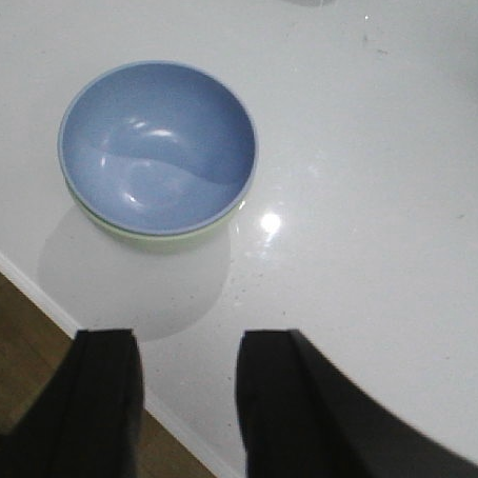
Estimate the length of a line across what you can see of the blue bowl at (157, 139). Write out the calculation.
Real size: about 13.3 cm
Edge pixels: (58, 148), (255, 148)
Size in pixels = 255 - 58 = 197 px
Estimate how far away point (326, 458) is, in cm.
8.0
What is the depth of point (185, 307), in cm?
36.6
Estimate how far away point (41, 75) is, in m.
0.48
